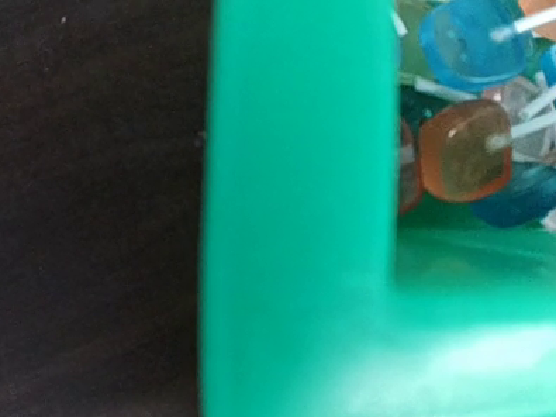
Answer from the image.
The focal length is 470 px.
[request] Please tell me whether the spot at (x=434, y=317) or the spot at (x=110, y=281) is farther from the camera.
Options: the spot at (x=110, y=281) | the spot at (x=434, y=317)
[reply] the spot at (x=110, y=281)
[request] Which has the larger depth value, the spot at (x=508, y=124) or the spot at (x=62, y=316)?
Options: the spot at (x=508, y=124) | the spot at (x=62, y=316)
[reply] the spot at (x=62, y=316)
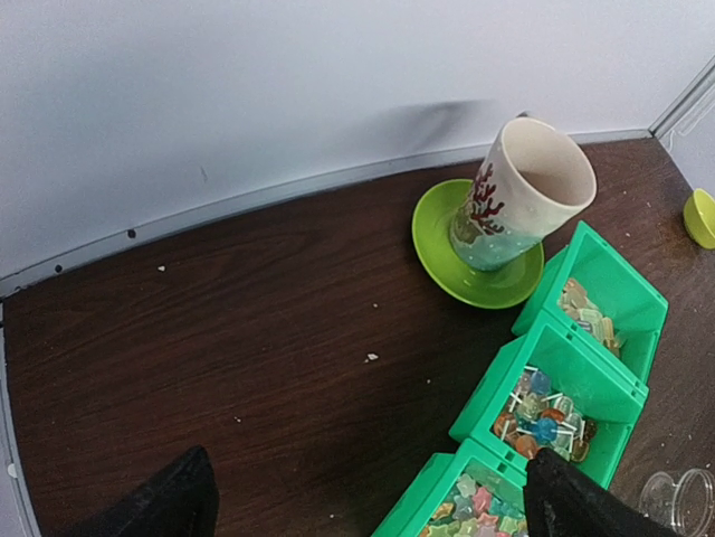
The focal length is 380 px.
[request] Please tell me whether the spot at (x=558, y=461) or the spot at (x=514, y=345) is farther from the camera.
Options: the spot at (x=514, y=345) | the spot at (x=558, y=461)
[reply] the spot at (x=514, y=345)
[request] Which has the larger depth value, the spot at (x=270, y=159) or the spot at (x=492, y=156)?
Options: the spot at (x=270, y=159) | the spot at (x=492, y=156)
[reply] the spot at (x=270, y=159)
